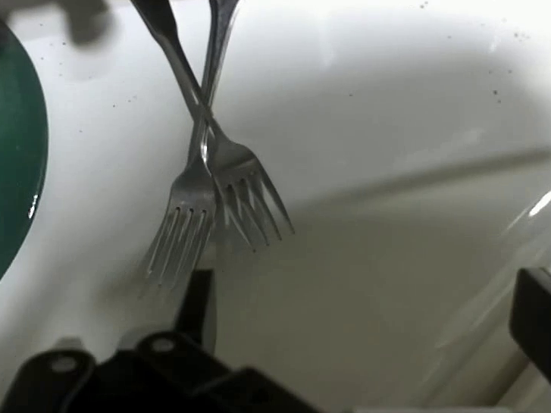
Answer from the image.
**what is distance of the forks @ [205, 114] to the camera
A rough figure will do.**
0.28 m.

**Order point [48, 383] and point [28, 81] by distance to the camera: which is closest?**
Point [48, 383].

**Depth estimate for point [23, 75], please. A rough figure will do.**
0.29 m.

**Quick sanity check: point [517, 55] more than 0.22 m out from the camera? Return a boolean.**
True

**What distance separates point [286, 168] from the camera? A rough figure will do.**
0.27 m.

**distance camera point [133, 10]
A rough figure will do.**
0.31 m.

**Could you estimate how far point [301, 284] is from the camera? A rough figure will do.**
0.26 m.

